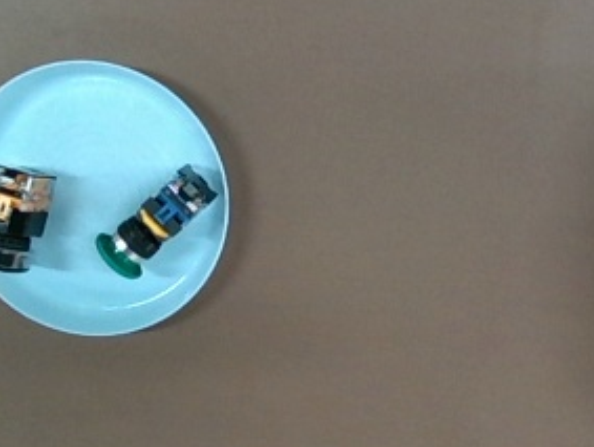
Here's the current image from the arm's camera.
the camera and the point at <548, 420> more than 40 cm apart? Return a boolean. true
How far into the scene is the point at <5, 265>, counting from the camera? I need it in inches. 21.5 in
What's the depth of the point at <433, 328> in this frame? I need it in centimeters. 56.1 cm
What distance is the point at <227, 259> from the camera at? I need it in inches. 22.3 in
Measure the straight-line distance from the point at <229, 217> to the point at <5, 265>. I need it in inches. 5.8 in
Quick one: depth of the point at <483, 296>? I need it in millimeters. 553 mm
